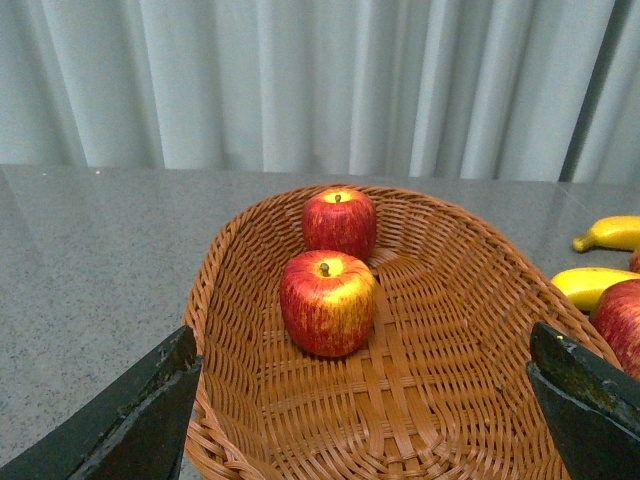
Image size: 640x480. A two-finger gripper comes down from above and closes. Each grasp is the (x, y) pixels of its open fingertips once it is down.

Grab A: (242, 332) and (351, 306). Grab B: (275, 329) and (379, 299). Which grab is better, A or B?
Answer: B

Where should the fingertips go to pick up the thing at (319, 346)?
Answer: [[266, 308], [389, 306]]

